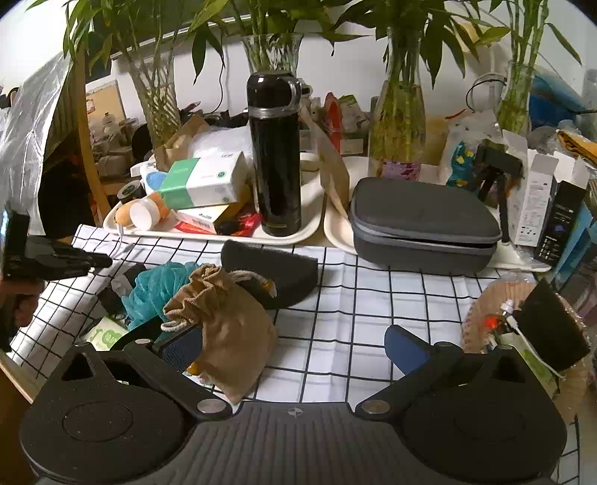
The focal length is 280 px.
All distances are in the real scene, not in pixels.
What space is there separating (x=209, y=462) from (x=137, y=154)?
102.6 cm

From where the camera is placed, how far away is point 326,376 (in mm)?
272

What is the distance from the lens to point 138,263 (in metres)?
0.405

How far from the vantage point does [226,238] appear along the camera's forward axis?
41.6 centimetres

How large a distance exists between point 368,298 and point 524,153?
0.338m

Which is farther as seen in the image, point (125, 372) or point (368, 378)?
point (368, 378)

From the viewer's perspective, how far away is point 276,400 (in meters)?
0.258

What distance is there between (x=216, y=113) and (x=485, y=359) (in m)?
1.125

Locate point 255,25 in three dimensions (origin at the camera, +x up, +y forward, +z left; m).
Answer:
(0.352, 0.308, 0.060)

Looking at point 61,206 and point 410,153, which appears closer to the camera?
point 410,153

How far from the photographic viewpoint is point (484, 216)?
0.314 meters

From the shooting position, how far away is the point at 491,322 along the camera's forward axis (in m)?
0.279

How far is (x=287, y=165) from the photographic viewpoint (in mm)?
353

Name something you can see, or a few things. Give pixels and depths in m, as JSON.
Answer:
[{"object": "checked cloth", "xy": [373, 298], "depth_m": 0.339}]

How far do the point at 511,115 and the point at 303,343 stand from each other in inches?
21.39

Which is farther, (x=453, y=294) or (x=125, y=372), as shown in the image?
(x=453, y=294)

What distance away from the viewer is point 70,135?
528mm

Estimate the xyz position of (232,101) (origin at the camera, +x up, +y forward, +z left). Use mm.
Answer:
(610, 944, 245)
